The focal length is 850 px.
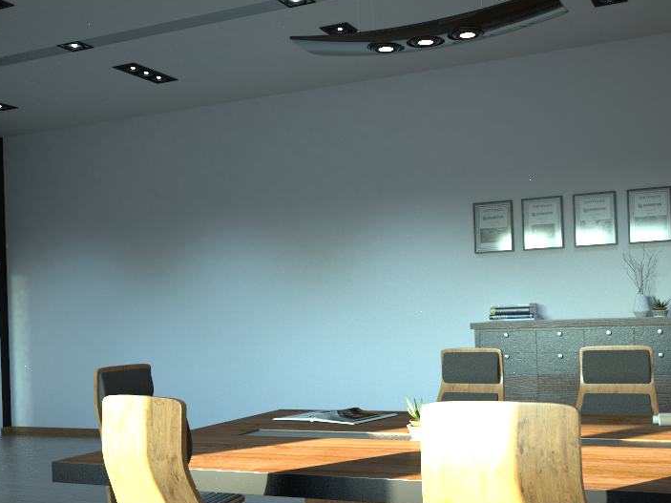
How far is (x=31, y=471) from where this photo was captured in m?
7.84

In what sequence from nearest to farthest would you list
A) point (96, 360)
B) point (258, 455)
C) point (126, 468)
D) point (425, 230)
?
point (126, 468), point (258, 455), point (425, 230), point (96, 360)

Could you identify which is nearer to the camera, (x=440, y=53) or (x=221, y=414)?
(x=440, y=53)

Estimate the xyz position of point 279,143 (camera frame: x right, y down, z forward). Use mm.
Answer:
(-594, -1141, 9137)

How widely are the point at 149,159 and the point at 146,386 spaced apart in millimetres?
5759

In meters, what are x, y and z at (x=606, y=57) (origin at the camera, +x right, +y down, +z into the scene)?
(2.44, -1.74, 7.62)

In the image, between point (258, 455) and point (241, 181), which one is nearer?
point (258, 455)

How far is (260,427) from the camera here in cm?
422

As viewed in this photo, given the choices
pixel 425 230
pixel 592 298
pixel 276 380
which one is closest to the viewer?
pixel 592 298

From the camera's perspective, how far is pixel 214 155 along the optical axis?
951 cm

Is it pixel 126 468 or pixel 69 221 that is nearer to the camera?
pixel 126 468

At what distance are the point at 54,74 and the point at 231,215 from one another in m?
2.25

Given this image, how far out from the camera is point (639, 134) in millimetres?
7447

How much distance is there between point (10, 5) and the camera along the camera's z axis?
6.49m

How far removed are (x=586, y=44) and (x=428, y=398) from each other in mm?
3630

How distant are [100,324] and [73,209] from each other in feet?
4.73

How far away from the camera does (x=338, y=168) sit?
8.79m

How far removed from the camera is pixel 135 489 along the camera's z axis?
261 cm

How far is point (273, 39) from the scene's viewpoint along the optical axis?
24.2ft

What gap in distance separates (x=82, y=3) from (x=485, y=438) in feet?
18.1

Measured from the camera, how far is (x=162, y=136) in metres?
9.84

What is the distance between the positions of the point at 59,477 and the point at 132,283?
22.0 ft

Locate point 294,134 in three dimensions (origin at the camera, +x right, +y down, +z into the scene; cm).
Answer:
(-43, -123, 905)
